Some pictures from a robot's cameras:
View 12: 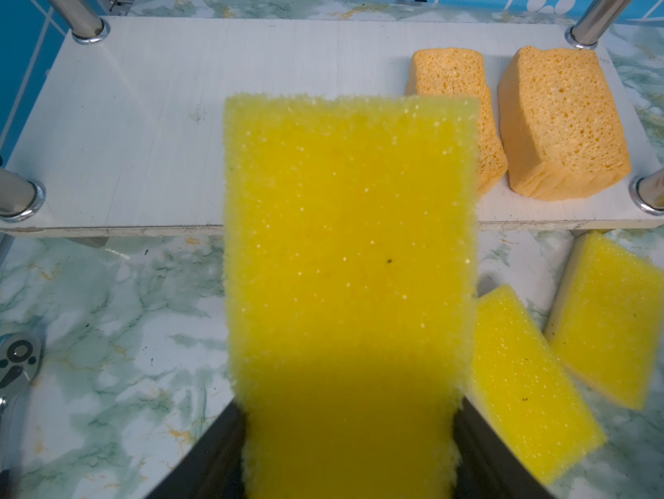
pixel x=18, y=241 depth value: 0.270 m
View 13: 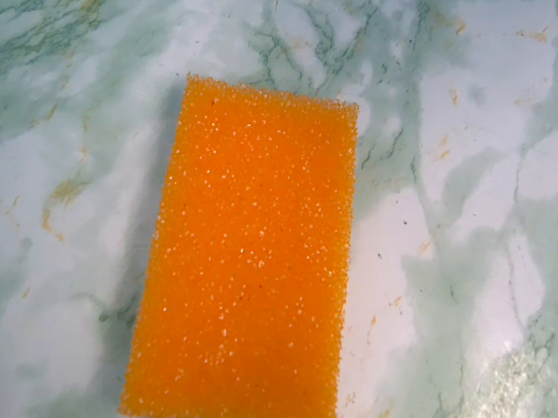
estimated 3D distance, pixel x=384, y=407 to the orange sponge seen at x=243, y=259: 0.072 m
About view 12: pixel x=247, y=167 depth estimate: 0.072 m
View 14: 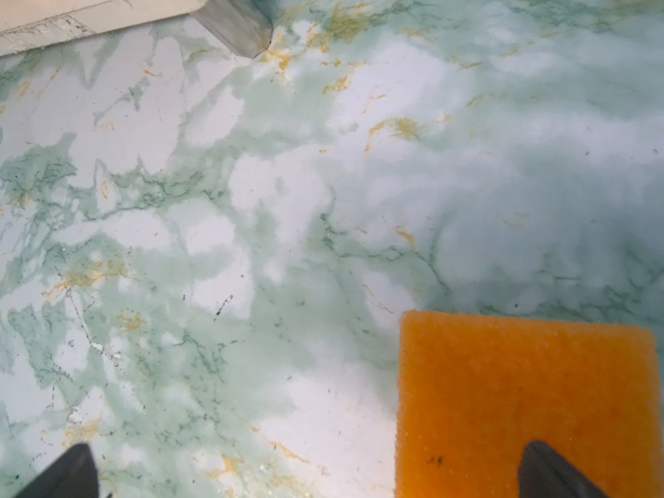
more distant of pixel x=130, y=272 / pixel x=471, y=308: pixel x=130, y=272
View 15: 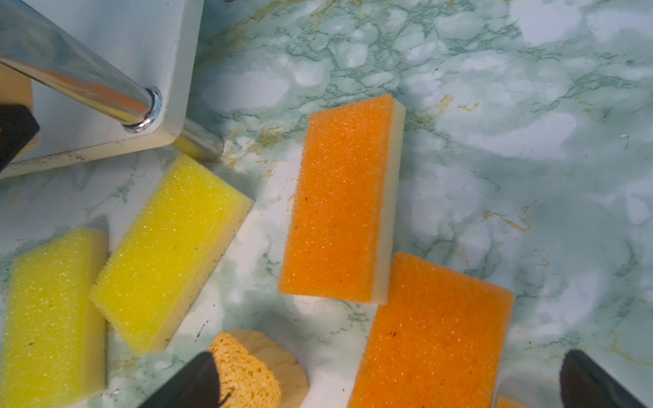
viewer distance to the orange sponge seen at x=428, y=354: 0.183 m
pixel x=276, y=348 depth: 0.232 m
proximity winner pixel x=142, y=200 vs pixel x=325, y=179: pixel x=325, y=179
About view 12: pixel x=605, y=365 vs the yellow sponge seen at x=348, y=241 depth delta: 0.135 m
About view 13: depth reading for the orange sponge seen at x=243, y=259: 0.161 m
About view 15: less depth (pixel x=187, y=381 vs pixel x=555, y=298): pixel x=187, y=381
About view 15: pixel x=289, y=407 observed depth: 0.216 m
